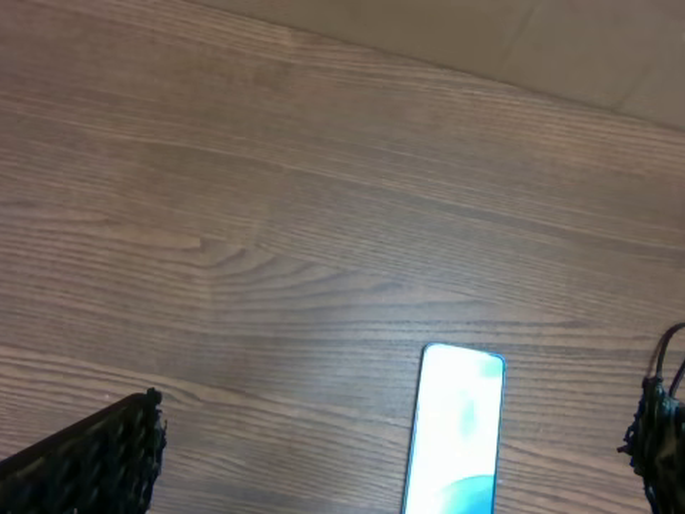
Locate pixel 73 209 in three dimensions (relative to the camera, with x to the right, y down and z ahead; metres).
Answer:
(-0.239, -0.043, 0.435)

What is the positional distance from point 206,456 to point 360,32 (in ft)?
1.43

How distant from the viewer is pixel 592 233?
46.2 centimetres

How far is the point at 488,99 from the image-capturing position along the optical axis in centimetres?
50.3

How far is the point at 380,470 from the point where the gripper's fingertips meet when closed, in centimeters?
32.4

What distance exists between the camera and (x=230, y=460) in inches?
14.99

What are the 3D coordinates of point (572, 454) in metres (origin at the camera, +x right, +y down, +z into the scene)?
(0.207, 0.177, 0.396)

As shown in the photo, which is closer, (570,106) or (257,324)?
(257,324)

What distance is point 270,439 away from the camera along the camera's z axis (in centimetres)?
38.7

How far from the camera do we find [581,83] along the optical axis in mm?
486

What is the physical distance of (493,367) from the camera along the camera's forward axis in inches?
15.99

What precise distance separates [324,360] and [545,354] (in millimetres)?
207

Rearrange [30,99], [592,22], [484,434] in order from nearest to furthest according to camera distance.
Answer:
[484,434] → [592,22] → [30,99]

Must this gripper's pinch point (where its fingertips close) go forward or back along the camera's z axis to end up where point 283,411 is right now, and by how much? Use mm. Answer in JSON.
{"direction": "forward", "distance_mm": 299}

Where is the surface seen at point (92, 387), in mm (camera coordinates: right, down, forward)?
(-201, 105, 391)

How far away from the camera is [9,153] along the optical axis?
447 millimetres

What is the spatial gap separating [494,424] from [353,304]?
162 millimetres

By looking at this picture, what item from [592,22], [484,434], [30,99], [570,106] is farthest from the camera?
[570,106]

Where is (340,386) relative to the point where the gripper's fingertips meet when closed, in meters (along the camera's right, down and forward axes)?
(-0.009, 0.078, 0.308)

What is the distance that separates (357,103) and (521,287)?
25.4 centimetres

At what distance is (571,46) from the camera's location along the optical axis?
0.45 meters

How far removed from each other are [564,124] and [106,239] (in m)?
0.48

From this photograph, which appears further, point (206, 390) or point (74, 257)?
point (74, 257)

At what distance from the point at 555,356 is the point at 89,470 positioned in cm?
42.7

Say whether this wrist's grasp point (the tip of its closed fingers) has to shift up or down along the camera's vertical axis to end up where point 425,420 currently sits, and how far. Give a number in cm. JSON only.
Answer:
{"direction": "down", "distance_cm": 10.6}

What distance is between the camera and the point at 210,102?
47.8cm

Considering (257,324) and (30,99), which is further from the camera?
(30,99)
